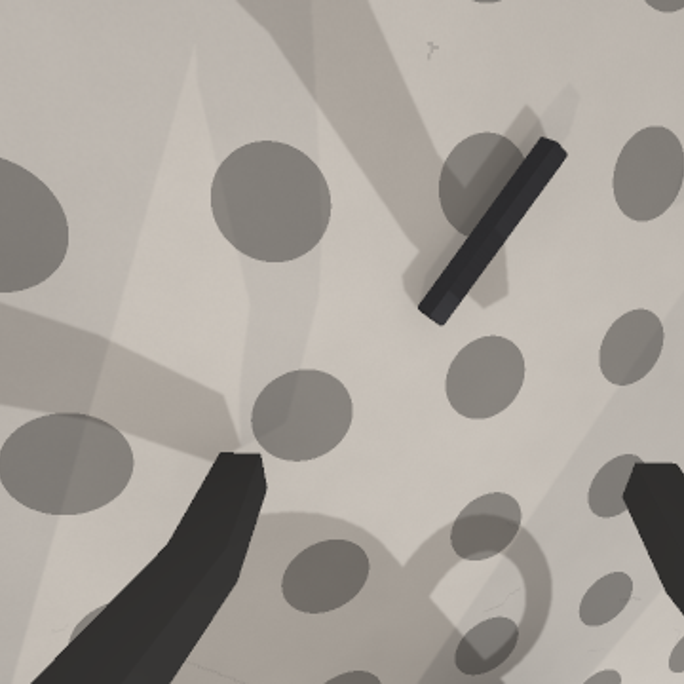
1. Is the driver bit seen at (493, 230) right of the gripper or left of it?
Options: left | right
right
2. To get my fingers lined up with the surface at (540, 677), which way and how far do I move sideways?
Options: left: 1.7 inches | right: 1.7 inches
right: 1.7 inches
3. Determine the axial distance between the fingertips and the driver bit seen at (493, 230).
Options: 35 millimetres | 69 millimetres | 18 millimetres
35 millimetres
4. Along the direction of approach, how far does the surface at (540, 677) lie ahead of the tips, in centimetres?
1.1 centimetres.
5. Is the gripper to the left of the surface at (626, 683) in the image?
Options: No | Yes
Yes
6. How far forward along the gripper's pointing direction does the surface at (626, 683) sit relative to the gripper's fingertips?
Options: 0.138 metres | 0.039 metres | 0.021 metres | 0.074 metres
0.021 metres
